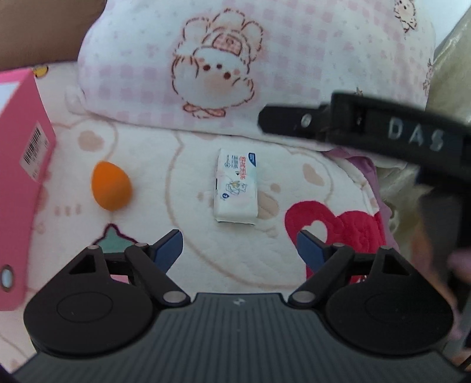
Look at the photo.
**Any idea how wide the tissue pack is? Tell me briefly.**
4.5 cm

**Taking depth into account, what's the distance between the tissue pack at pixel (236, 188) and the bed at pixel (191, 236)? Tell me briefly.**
Around 6.7 cm.

